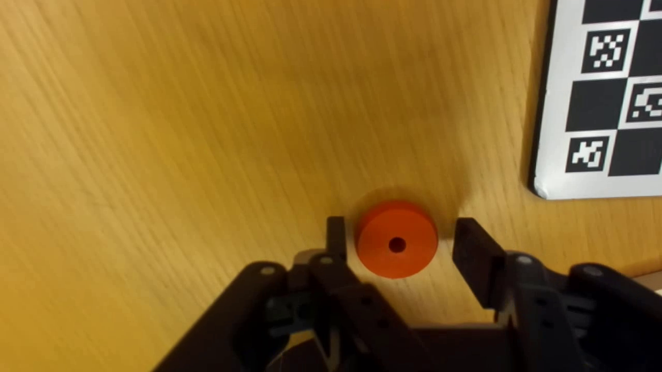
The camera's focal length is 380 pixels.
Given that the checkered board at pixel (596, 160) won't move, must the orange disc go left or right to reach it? Right.
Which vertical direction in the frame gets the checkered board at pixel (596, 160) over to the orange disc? Down.
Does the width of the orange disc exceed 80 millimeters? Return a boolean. False
